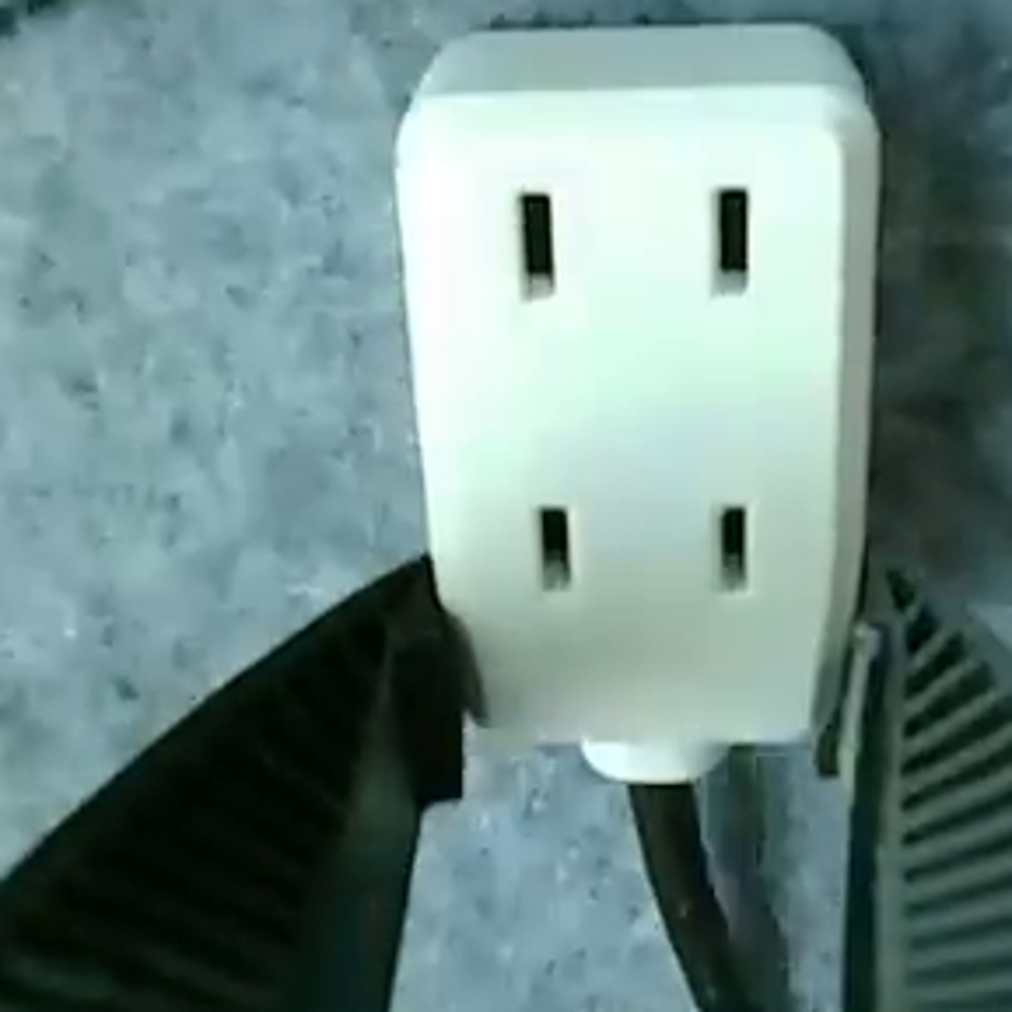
What's the end-to-end length of the white adapter @ (639, 208) in centimetres? Format: JSON
Answer:
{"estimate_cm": 5.7}
Does the white adapter @ (639, 208) have a width larger than 7 cm? Format: JSON
Answer:
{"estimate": false}
Guess how far the white adapter @ (639, 208) is from the lens. [centimetres] Format: JSON
Answer:
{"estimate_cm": 9.9}
